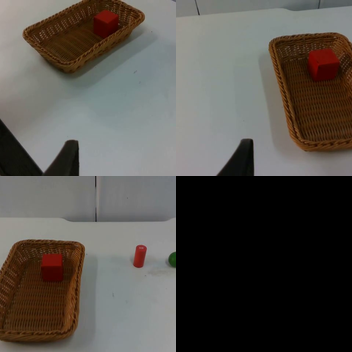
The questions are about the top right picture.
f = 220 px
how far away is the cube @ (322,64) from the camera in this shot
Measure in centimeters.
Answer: 47.3 cm
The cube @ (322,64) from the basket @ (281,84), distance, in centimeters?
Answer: 10.2 cm
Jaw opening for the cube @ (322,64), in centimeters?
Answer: 6.9 cm
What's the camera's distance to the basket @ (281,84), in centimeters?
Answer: 44.6 cm
